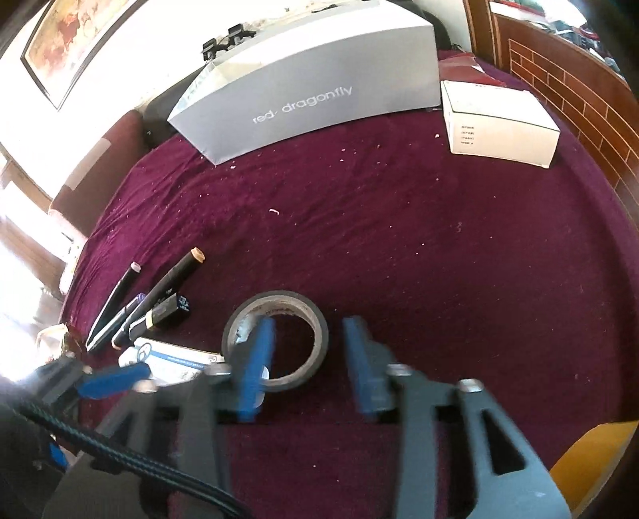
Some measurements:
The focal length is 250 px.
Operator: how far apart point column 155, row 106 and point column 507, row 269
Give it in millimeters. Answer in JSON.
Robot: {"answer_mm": 1769}
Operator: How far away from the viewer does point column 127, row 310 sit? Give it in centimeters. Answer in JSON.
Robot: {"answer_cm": 19.7}
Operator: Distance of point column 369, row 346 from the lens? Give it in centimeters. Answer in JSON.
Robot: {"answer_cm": 9.0}
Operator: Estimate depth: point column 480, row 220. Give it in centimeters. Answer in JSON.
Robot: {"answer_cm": 13.1}
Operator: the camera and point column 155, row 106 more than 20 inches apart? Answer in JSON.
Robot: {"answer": true}
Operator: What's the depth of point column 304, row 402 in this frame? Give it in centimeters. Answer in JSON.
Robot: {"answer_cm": 11.9}
